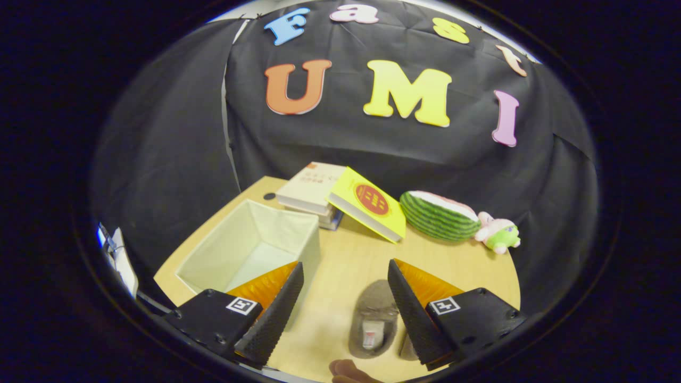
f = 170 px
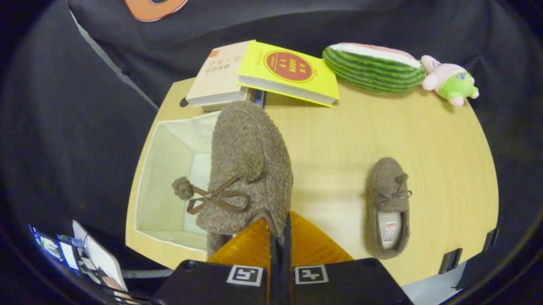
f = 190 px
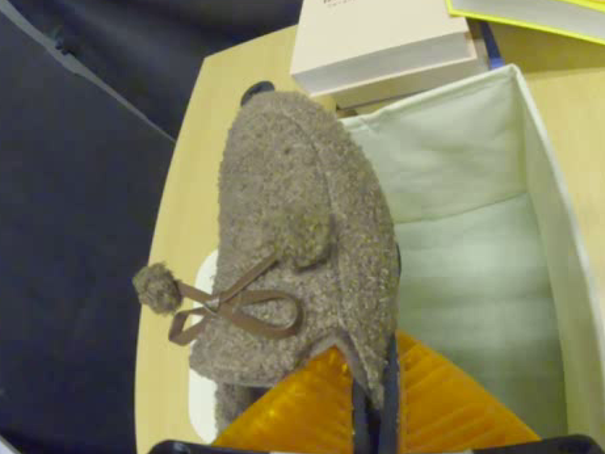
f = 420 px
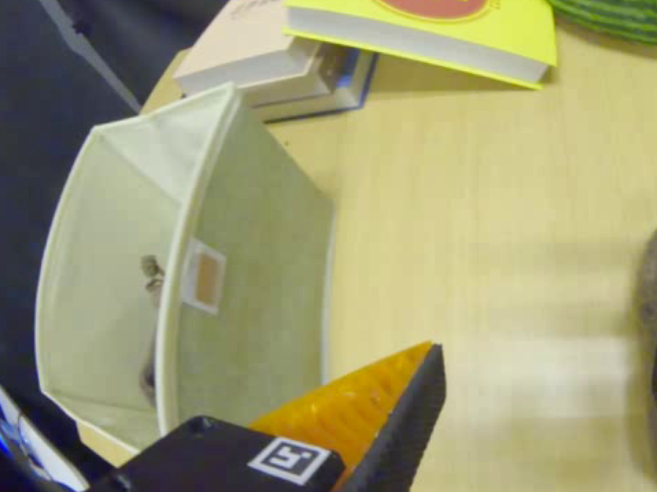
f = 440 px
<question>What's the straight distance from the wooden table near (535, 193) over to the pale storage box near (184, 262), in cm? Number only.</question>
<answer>27.6</answer>
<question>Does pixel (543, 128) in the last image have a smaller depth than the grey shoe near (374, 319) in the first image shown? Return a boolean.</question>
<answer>false</answer>
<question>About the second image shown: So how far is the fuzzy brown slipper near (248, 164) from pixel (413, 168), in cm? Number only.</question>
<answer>40.0</answer>
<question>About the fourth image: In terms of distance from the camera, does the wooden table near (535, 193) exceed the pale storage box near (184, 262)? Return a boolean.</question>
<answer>true</answer>
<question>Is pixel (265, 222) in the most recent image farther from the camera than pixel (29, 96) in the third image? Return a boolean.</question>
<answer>false</answer>
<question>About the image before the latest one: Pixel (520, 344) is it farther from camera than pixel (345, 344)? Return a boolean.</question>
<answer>true</answer>
